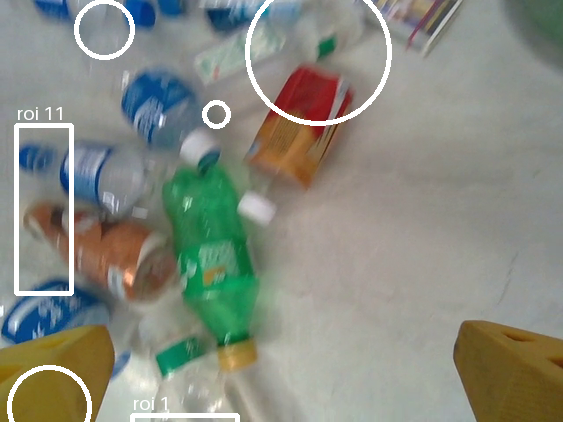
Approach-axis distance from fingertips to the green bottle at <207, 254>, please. Around 0.143 metres to go.
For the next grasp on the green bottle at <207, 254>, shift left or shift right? Left, that's it.
